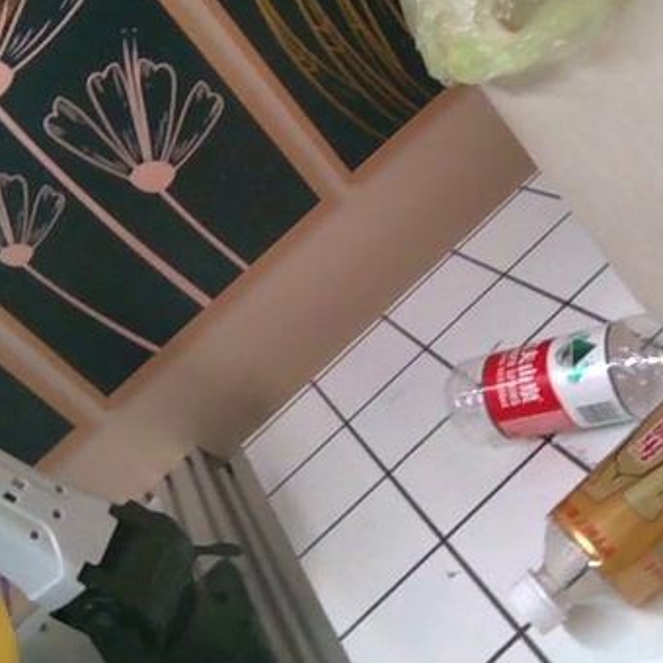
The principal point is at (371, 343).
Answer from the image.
[request] State the position of the red-label bottle relative to the fingertips of the gripper as x, y, z values in inches, with the camera axes being x right, y up, z forward.
[reply] (4.5, 0.4, 15.4)
